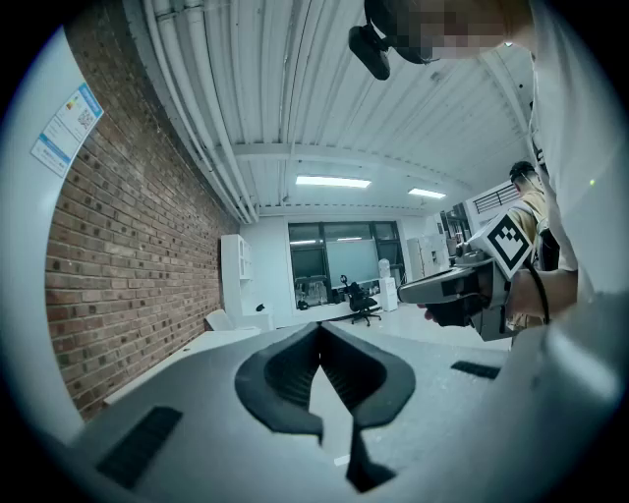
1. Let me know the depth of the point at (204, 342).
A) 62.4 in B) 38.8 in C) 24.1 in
B
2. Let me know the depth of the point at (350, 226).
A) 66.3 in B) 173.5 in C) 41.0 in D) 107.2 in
B
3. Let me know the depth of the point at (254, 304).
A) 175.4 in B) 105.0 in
B
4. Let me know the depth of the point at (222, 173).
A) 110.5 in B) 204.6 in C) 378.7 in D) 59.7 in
D
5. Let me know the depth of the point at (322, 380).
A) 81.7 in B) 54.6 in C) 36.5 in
B
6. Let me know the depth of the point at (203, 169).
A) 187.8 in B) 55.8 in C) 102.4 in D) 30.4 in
B
